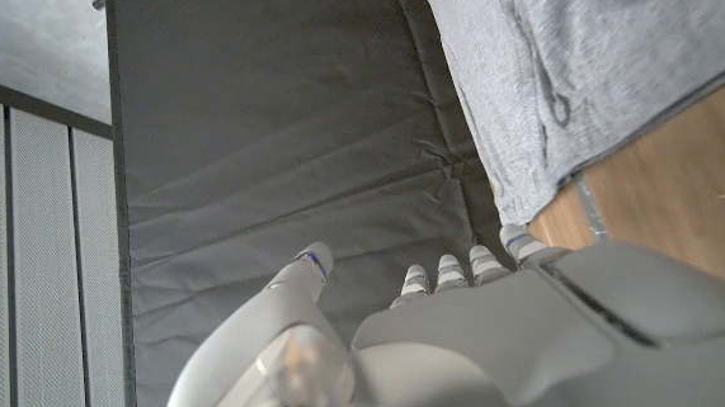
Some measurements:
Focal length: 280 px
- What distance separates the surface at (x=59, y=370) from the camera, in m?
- From the lens, the surface at (x=59, y=370) is about 0.930 m away.
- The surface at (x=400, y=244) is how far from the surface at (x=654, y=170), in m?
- The Euclidean distance from the surface at (x=654, y=170) to the surface at (x=400, y=244) measures 0.366 m.
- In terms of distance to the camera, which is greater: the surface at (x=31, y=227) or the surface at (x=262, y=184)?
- Of the surface at (x=31, y=227) and the surface at (x=262, y=184), the camera is farther from the surface at (x=31, y=227).
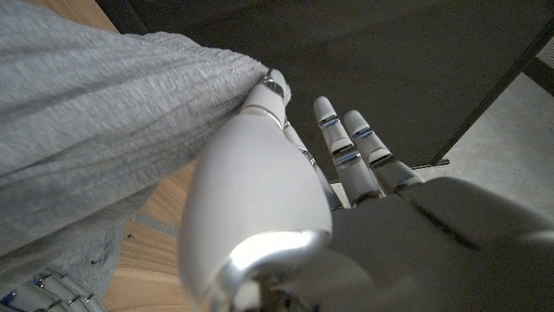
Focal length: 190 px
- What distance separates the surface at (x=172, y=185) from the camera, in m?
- From the lens, the surface at (x=172, y=185) is about 0.429 m away.
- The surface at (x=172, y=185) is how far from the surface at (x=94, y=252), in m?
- The Euclidean distance from the surface at (x=94, y=252) to the surface at (x=172, y=185) measures 0.192 m.
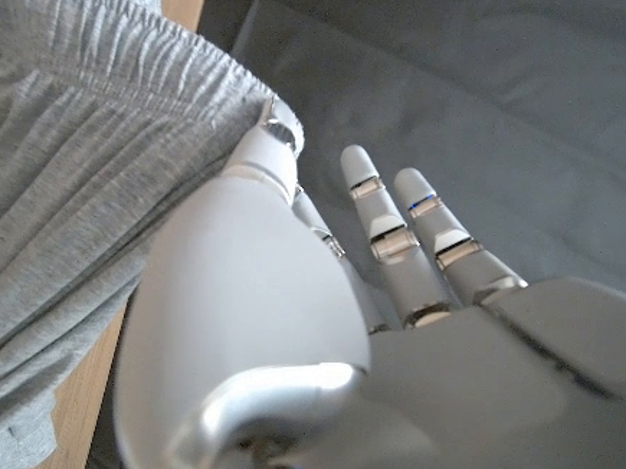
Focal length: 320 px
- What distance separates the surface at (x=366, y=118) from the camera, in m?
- From the lens, the surface at (x=366, y=118) is about 0.482 m away.
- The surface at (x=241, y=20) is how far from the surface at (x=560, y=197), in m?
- The Euclidean distance from the surface at (x=560, y=197) to the surface at (x=241, y=20) measures 0.517 m.
